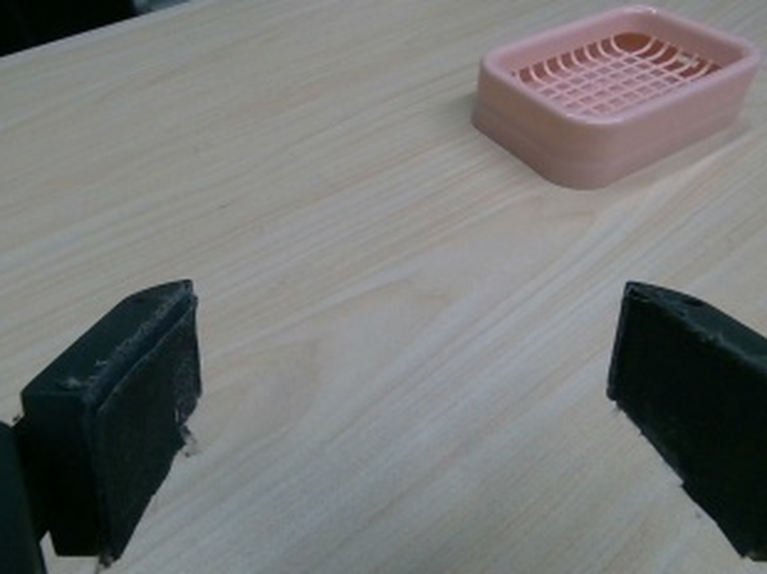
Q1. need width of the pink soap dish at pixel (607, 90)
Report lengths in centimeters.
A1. Approximately 13.1 centimeters.

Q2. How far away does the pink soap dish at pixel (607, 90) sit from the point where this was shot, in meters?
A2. Approximately 0.277 meters.

